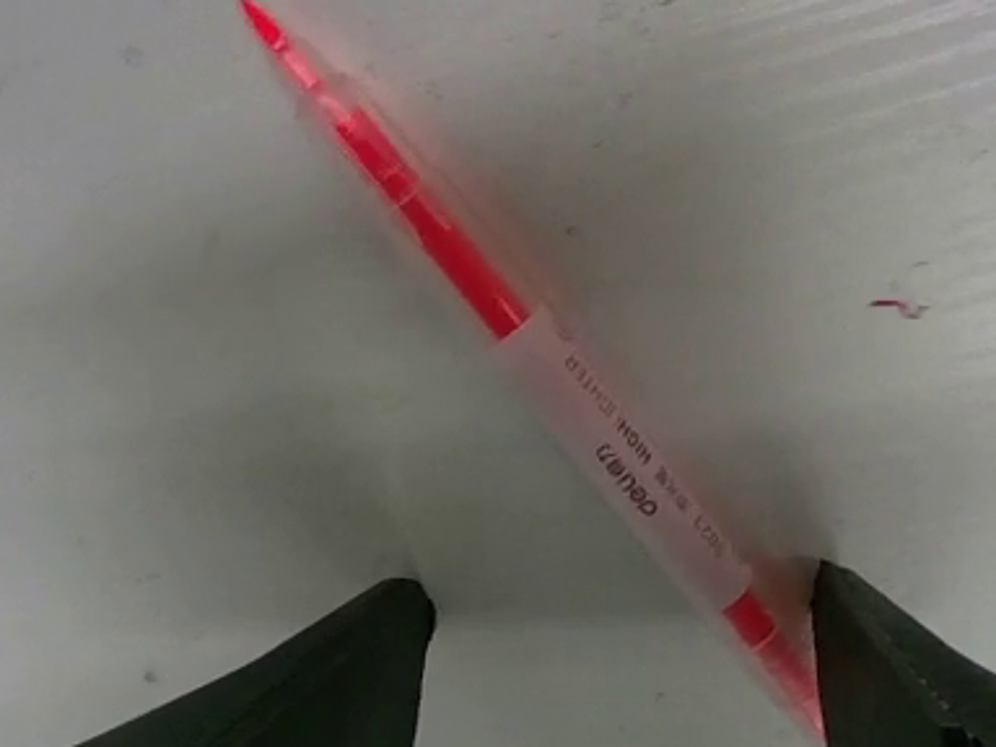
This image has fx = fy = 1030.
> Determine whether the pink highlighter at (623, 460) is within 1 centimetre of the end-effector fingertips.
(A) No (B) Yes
(A)
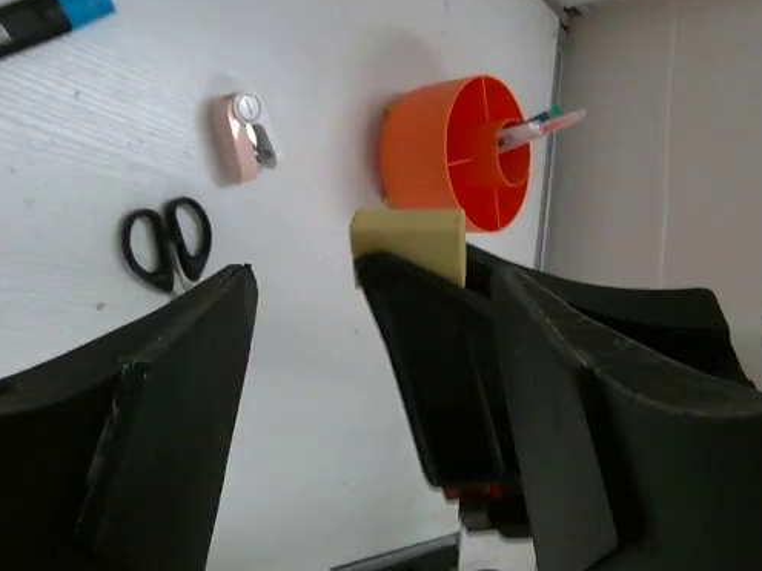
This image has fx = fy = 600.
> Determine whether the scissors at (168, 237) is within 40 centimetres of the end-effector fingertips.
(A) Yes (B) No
(A)
